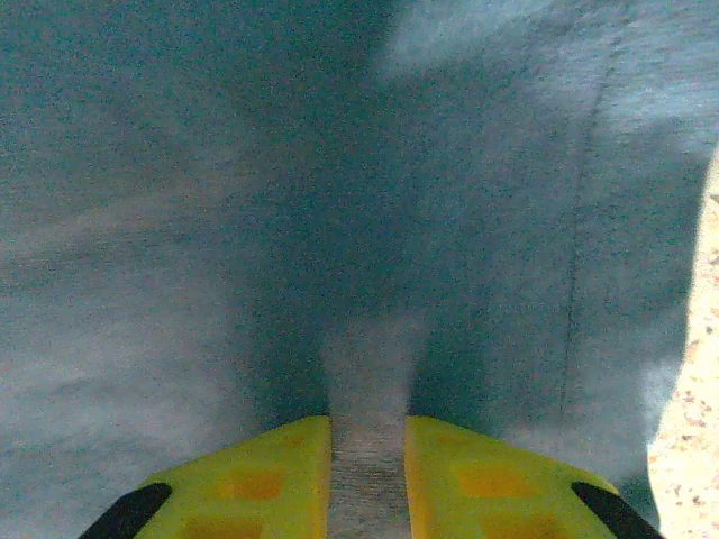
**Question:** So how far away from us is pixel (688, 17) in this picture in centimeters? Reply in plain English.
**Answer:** Its depth is about 7.2cm.

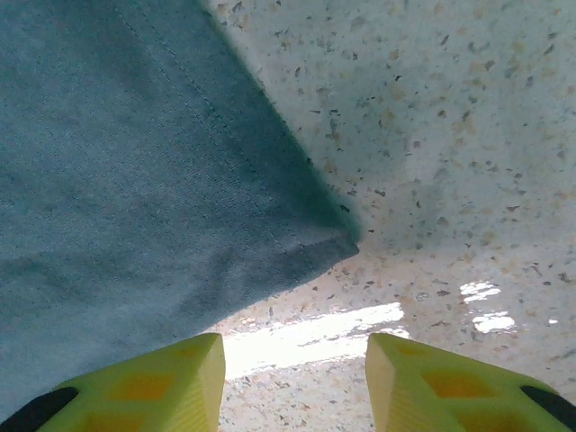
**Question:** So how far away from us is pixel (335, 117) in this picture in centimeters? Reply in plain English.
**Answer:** Its depth is about 10.5cm.

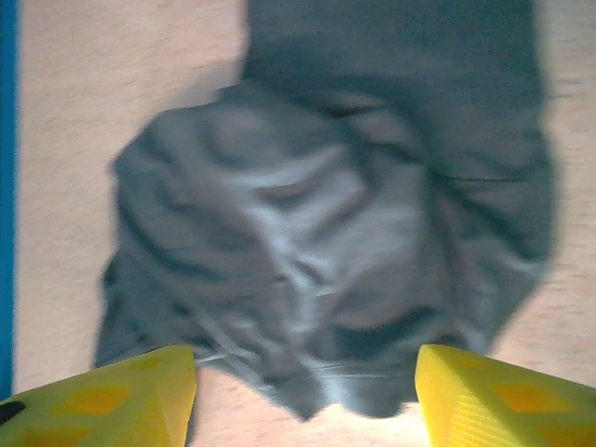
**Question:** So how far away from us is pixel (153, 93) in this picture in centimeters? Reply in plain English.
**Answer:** Its depth is about 35.7cm.

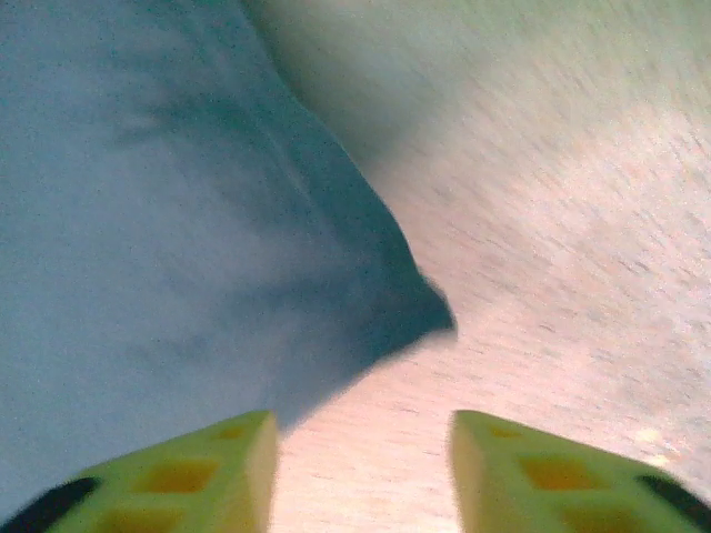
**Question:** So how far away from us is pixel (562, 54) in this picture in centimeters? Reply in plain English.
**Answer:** Its depth is about 21.3cm.

